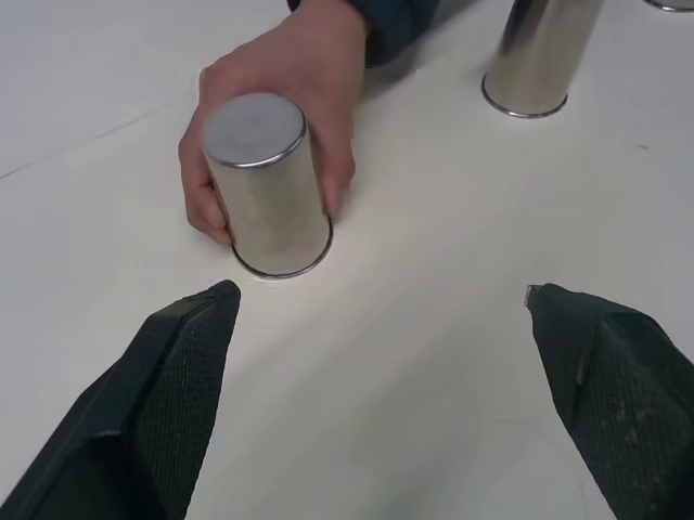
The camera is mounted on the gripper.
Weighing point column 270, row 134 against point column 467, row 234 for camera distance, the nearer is point column 270, row 134.
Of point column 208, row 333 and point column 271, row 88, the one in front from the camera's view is point column 208, row 333.
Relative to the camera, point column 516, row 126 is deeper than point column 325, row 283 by 2.0 inches.
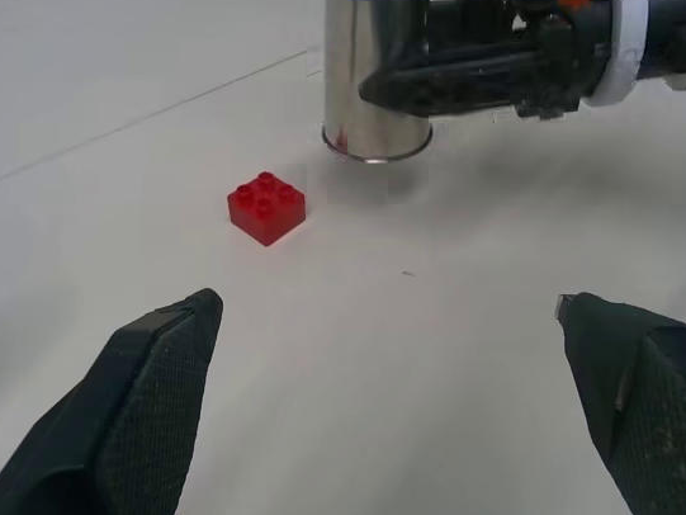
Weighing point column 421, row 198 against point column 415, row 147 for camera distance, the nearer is point column 415, row 147.
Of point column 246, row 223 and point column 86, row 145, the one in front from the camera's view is point column 246, row 223.
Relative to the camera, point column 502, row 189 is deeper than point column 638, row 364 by 9.4 inches.
